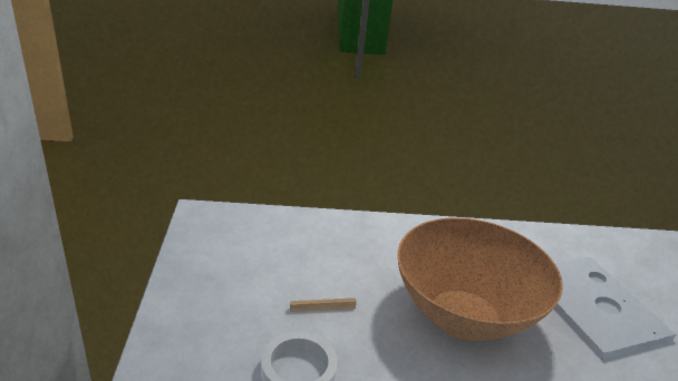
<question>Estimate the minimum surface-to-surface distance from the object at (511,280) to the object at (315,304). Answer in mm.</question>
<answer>80 mm.</answer>
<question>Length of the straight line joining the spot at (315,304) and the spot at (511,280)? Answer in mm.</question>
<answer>307 mm.</answer>
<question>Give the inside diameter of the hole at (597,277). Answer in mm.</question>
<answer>28 mm.</answer>
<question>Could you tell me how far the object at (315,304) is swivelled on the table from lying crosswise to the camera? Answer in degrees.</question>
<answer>10 deg.</answer>
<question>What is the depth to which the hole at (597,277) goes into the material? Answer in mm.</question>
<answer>10 mm.</answer>
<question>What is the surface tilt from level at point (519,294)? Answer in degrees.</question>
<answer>52 deg.</answer>
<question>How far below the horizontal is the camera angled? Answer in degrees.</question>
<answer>32 deg.</answer>
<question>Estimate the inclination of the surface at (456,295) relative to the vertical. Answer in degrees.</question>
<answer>88 deg.</answer>
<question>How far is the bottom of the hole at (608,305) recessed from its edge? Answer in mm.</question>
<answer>9 mm.</answer>
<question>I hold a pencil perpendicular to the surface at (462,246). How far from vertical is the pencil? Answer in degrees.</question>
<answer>58 deg.</answer>
